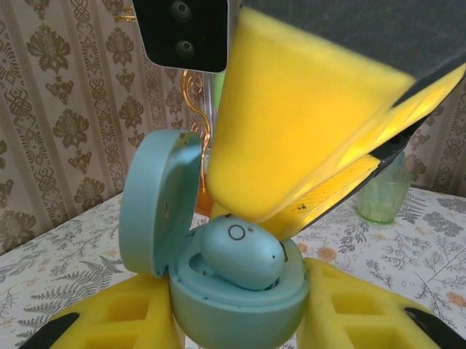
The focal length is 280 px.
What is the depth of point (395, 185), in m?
0.448
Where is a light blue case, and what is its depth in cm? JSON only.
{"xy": [240, 302], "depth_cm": 6.2}
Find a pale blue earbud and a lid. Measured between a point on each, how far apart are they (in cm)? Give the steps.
Pale blue earbud: pixel (240, 254), depth ≈ 6.4 cm
Lid: pixel (155, 203), depth ≈ 5.9 cm
Offset across the image ≈ 2.1 cm
Depth offset = 6.4 - 5.9 = 0.5 cm
Distance = √(offset across the image² + depth offset²) = √(2.1² + 0.5²) = 2.2 cm
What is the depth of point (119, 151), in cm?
62.4
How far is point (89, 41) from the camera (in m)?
0.517
